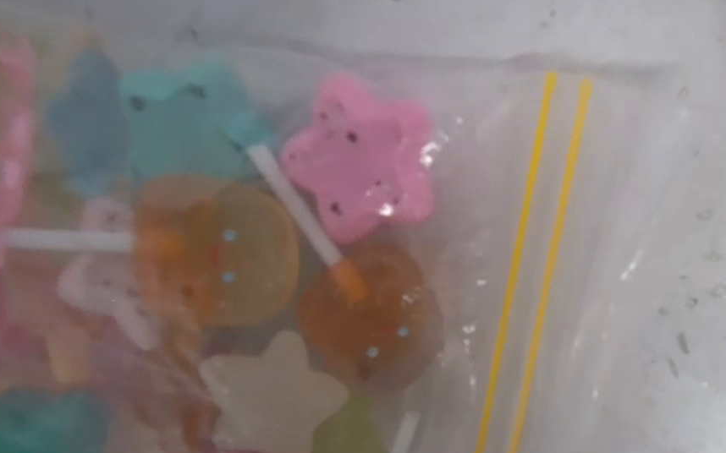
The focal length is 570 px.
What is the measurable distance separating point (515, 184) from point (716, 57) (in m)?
0.04

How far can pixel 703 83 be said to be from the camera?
0.08 meters

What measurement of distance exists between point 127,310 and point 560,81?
75 millimetres

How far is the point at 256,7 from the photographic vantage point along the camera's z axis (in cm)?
10.7

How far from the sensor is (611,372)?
91mm

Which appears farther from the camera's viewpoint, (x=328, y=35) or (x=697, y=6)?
(x=328, y=35)

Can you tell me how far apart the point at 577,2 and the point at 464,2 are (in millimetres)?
18

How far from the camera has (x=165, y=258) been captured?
0.10 m

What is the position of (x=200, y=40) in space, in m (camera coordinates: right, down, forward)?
(-0.025, -0.028, 0.111)

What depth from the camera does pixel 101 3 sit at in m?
0.12

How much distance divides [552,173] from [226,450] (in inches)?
2.66

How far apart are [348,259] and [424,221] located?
14 millimetres

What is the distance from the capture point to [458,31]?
0.10 m

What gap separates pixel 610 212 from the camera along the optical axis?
8.9 centimetres

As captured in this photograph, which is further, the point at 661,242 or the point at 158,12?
the point at 158,12

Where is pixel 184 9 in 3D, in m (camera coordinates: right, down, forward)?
(-0.027, -0.033, 0.112)

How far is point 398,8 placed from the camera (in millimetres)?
100

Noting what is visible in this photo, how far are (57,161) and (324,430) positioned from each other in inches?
2.20

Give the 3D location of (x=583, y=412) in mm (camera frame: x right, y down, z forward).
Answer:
(39, 31, 93)

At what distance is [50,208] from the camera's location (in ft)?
0.34
